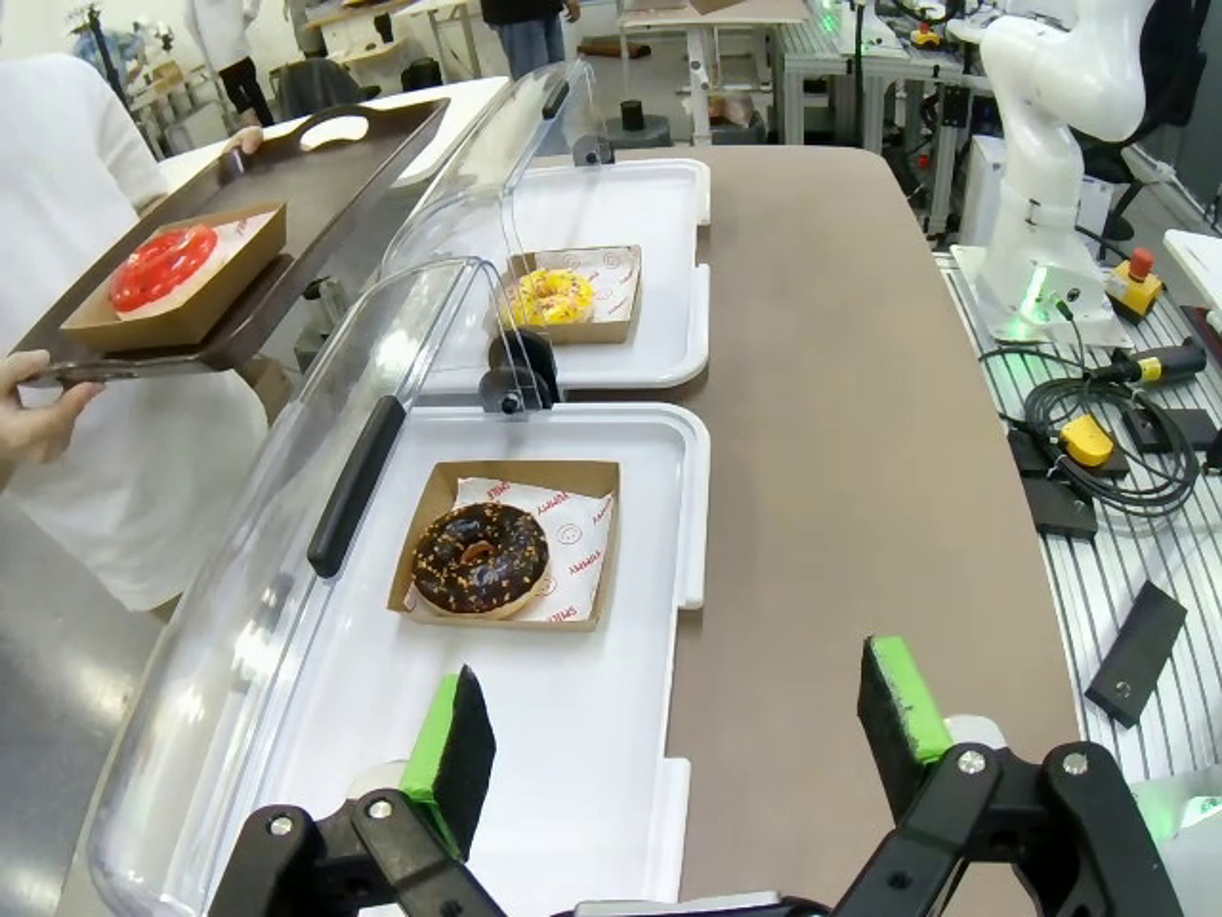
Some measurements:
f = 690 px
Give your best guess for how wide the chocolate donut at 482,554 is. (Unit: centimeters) ~9.0 centimeters.
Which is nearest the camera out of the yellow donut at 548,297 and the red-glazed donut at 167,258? The red-glazed donut.
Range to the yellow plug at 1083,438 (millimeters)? ~633 millimeters.
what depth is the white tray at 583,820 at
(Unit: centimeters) ~35.3 centimeters.
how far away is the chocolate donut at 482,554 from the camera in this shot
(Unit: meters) ~0.452 meters.
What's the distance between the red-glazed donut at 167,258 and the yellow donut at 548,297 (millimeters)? ~364 millimeters.
